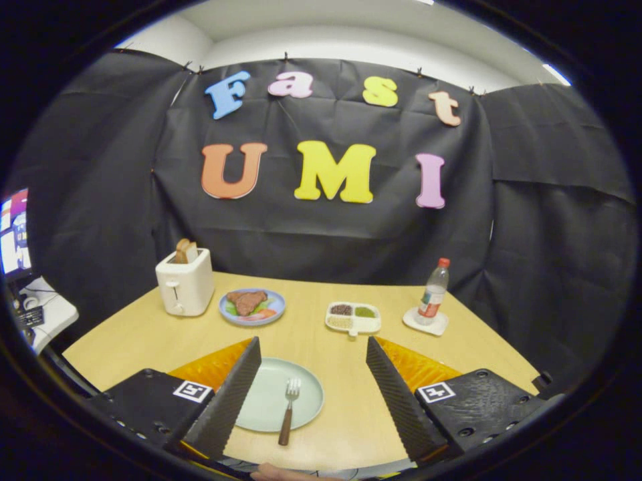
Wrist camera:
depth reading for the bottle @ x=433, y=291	0.526 metres
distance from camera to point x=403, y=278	1.013 metres
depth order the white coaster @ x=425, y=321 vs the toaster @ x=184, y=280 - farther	The white coaster
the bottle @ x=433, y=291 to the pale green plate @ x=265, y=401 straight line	0.515 metres
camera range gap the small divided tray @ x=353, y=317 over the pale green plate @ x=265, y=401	0.318 metres
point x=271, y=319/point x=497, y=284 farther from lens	Point x=497, y=284
